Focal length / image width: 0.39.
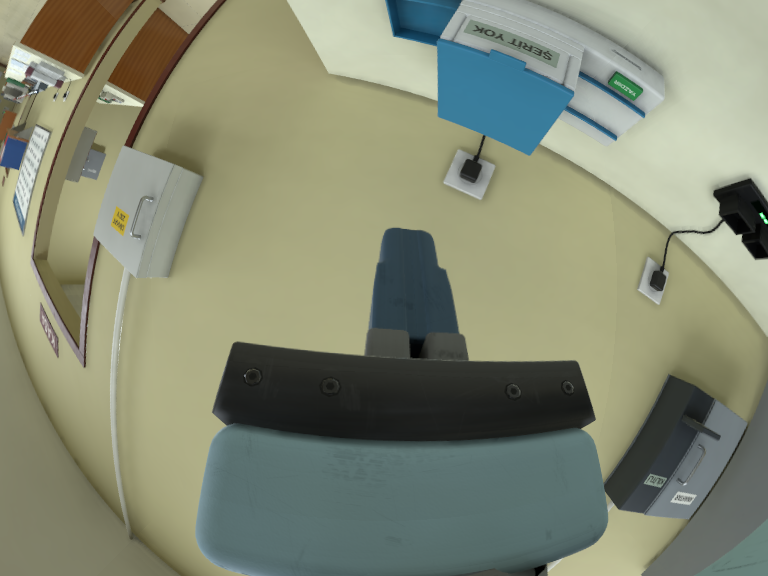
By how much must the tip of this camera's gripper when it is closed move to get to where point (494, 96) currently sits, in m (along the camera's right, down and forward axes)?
(0.116, -0.204, 0.139)

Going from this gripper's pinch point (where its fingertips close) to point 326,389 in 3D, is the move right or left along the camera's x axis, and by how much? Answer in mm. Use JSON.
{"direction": "left", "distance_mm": 20}

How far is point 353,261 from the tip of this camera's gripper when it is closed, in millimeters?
473

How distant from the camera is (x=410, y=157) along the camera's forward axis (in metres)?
0.572

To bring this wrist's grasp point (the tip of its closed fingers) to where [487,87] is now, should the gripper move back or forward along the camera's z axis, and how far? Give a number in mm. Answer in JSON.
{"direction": "forward", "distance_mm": 129}

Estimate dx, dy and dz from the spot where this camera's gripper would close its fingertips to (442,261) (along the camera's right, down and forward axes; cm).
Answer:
(10.6, -4.0, 43.7)

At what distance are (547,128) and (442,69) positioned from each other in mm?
138

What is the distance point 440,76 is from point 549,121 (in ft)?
0.440

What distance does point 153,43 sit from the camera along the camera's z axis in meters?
1.266

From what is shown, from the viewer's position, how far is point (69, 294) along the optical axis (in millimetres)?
2353

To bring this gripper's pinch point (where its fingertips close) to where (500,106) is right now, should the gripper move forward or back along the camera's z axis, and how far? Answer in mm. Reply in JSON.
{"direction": "forward", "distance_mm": 151}

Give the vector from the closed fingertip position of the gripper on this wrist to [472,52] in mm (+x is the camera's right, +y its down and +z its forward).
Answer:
(78, -217, 84)

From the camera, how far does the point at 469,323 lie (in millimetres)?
562

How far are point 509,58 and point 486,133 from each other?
6.33 inches

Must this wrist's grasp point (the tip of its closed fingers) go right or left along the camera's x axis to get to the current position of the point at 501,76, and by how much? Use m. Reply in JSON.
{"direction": "right", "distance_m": 0.111}

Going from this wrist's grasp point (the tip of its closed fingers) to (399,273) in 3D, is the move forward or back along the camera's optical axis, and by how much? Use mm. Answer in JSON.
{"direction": "back", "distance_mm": 34}

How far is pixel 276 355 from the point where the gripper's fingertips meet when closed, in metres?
0.079

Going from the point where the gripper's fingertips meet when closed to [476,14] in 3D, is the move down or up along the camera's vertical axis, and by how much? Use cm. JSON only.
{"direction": "up", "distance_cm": 28.2}

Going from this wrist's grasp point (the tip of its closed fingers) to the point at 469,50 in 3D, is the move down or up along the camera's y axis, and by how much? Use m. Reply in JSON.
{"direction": "up", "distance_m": 0.219}

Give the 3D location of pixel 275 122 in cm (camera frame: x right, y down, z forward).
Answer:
(-26.8, -40.9, 62.2)
